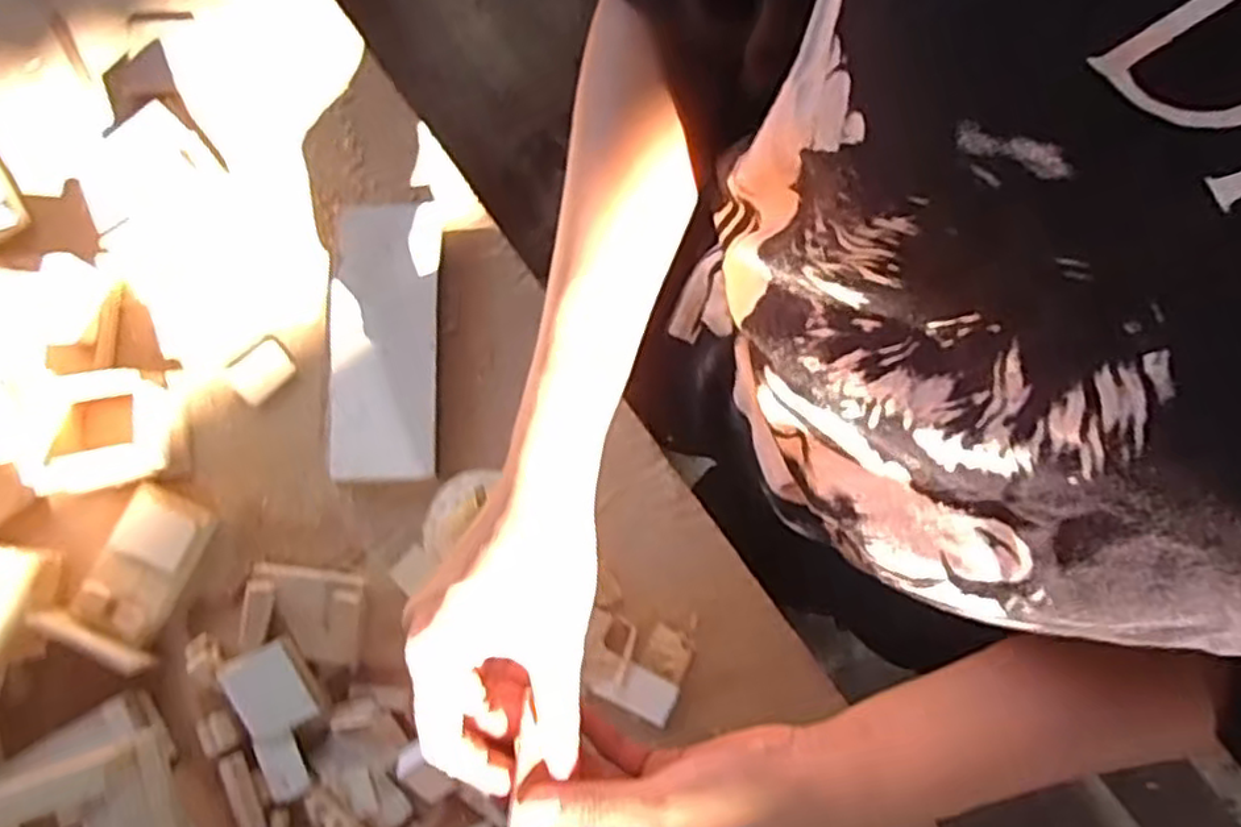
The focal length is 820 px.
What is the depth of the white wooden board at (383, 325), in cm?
55.4
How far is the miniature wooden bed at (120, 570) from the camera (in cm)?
52.2
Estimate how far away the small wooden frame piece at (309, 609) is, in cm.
51.7
